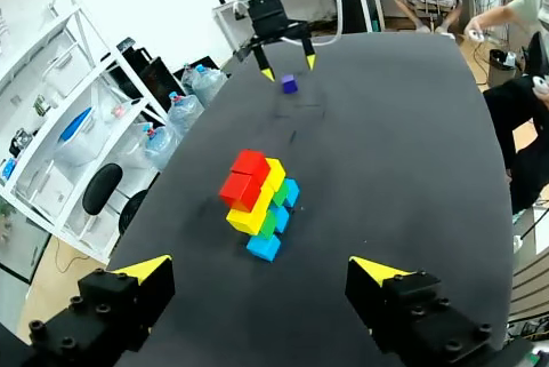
Operator: With equal real widths, which would appear narrower in the image: the red cube near (241,189) or the purple cube near (289,81)?
(A) the purple cube
(B) the red cube
Robot: (A) the purple cube
Operator: Scanning the photo from top to bottom, do you reach the red cube near (241,189) after the purple cube near (289,81)?
(A) yes
(B) no
Robot: (A) yes
